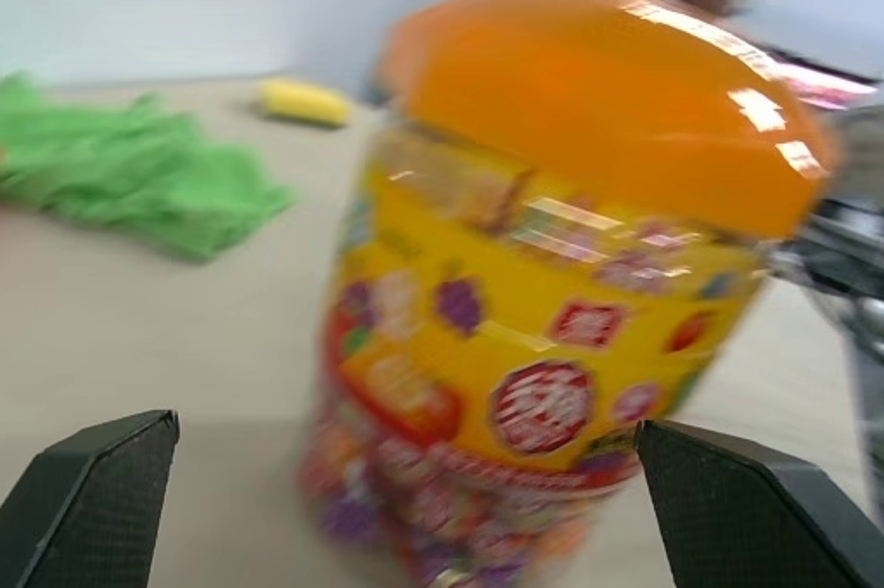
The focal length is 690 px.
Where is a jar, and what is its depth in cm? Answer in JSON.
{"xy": [557, 287], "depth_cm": 17.9}
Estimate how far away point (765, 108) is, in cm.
16.2
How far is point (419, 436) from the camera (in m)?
0.22
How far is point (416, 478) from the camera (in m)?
0.23
